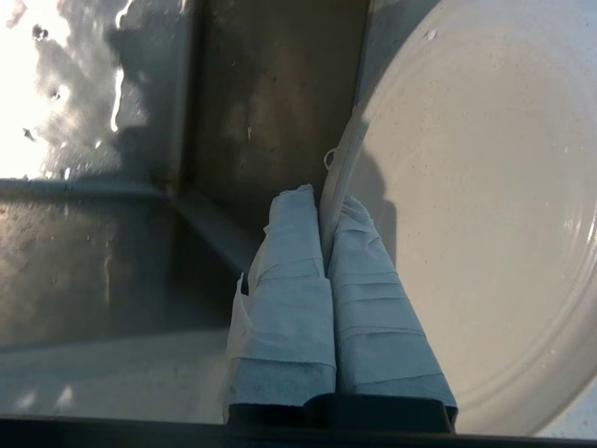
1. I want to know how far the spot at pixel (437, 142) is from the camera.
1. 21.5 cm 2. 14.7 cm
2
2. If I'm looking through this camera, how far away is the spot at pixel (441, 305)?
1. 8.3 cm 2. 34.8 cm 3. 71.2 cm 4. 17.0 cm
4
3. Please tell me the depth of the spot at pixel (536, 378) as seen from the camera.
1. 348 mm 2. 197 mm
2
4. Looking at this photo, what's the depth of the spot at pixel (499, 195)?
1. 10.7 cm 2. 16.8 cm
2
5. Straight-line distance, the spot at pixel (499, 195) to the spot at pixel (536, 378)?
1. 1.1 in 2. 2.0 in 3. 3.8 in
3
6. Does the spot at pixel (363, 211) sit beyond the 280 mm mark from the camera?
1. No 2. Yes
1
